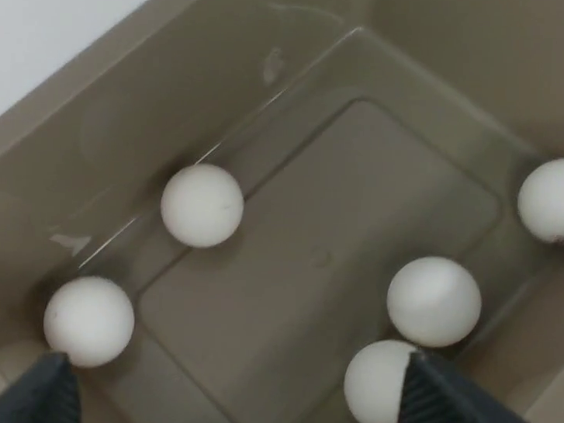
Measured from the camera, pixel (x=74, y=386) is 11.0 cm away.
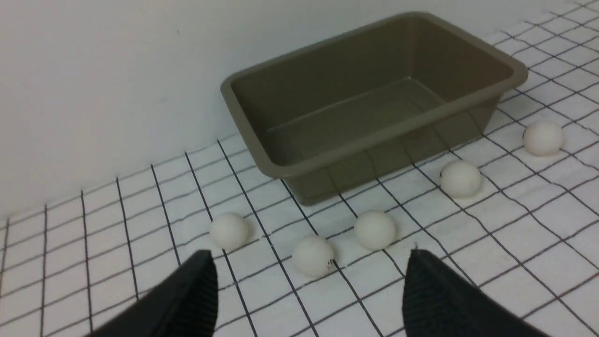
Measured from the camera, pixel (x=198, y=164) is 57.4 cm away.
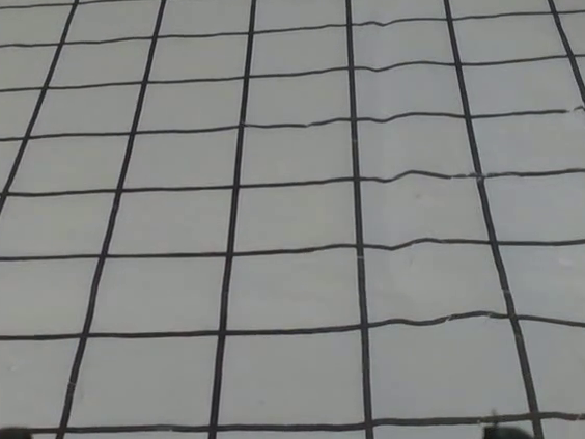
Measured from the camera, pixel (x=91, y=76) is 44.5 cm away.
